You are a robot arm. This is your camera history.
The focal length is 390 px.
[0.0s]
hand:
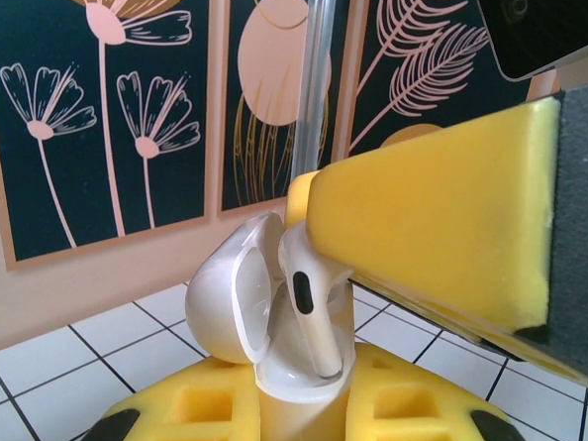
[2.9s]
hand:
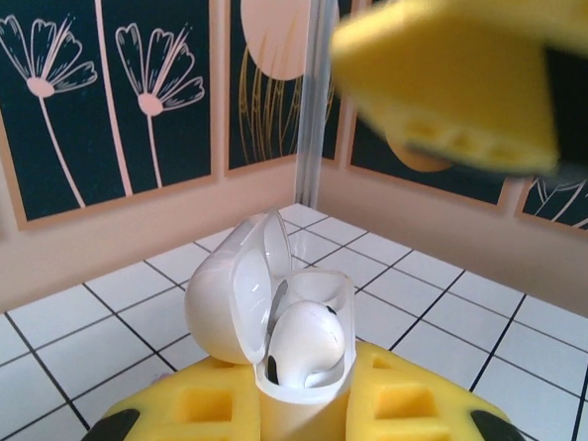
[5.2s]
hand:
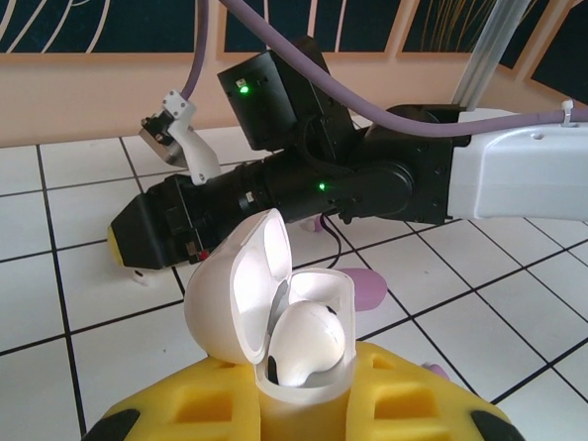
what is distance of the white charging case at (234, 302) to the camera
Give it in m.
0.07
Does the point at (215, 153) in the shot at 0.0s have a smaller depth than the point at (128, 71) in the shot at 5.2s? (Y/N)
N
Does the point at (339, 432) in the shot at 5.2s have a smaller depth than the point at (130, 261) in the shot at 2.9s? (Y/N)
Y
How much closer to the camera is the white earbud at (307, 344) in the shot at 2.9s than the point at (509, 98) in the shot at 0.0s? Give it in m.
0.57
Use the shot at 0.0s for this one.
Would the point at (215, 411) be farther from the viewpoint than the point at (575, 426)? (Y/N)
N
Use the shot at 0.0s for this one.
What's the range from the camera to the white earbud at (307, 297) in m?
0.07
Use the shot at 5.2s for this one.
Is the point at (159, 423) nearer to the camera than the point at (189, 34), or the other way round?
point at (159, 423)
